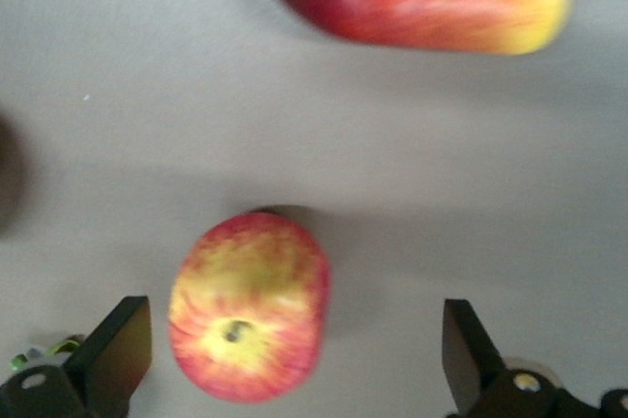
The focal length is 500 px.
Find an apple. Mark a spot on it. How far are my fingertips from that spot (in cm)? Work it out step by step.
Where the fingertips would meet: at (296, 325), depth ≈ 16.4 cm
Apple: at (250, 306), depth ≈ 19.2 cm
Forward = object depth − fingertip depth = 19.2 − 16.4 = 2.8 cm
Right of the fingertips ≈ -2.0 cm
Down from the fingertips ≈ 0.3 cm
Distance = √(forward² + right² + down²) = √(2.8² + (-2.0)² + 0.3²) = 3.5 cm
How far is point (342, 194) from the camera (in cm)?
24.4
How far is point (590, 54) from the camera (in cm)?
21.9
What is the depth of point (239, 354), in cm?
19.5
